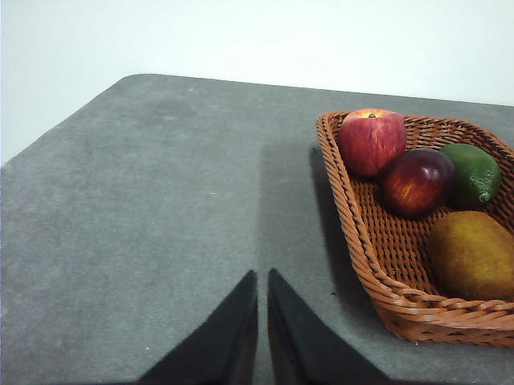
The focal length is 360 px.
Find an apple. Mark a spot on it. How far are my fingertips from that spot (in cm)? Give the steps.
Where the fingertips would meet: at (266, 280), depth ≈ 12.3 cm
Apple: at (371, 140), depth ≈ 36.5 cm
Ahead = object depth - fingertip depth = 36.5 - 12.3 = 24.2 cm
Right of the fingertips ≈ 10.7 cm
Down from the fingertips ≈ -8.2 cm
Distance = √(ahead² + right² + down²) = √(24.2² + 10.7² + (-8.2)²) = 27.7 cm
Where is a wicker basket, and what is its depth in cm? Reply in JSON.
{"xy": [377, 265], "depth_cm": 21.1}
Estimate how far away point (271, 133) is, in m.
0.515
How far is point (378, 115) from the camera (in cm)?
37.5
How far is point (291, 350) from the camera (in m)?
0.079
